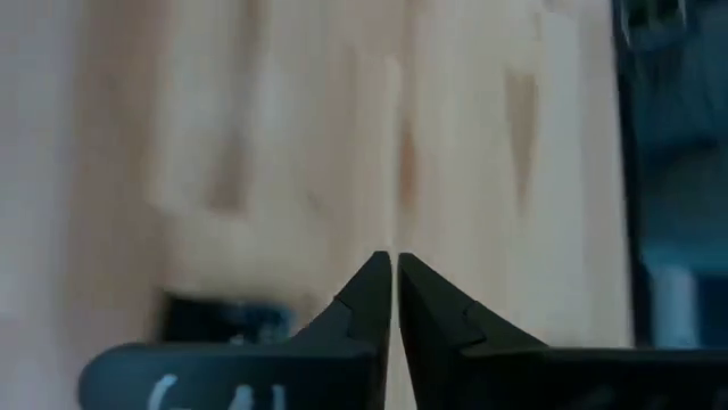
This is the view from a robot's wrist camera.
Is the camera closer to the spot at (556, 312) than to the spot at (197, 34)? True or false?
False
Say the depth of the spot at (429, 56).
Roughly 25.8 cm
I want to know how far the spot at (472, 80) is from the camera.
Roughly 27.1 cm
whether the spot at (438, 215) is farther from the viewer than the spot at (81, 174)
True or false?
True
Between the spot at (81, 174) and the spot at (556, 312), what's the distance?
Roughly 30.6 cm
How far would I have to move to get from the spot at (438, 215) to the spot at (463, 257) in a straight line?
Roughly 3.3 cm
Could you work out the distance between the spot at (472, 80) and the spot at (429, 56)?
Roughly 3.9 cm
